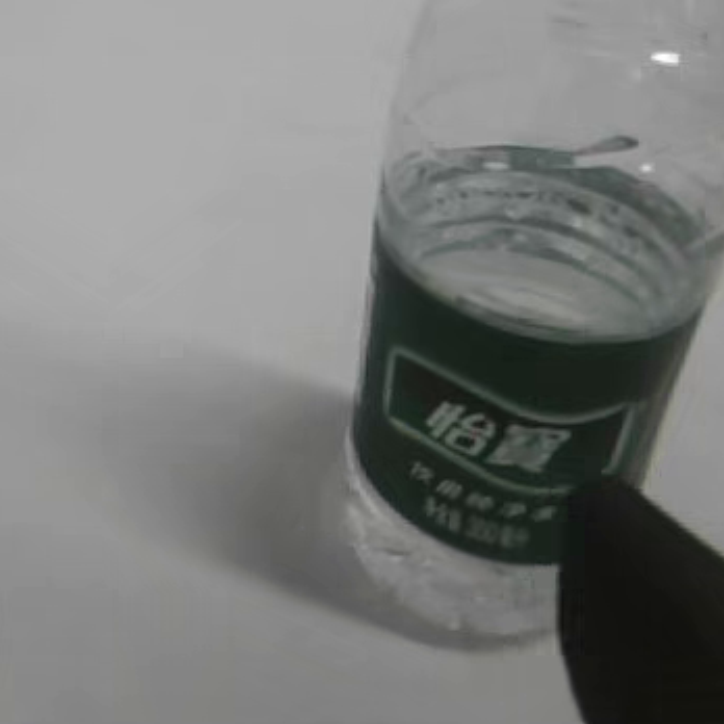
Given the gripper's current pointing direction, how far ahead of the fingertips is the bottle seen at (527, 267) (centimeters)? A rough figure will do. around 6 centimeters
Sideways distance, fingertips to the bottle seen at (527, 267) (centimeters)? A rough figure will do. right: 4 centimeters
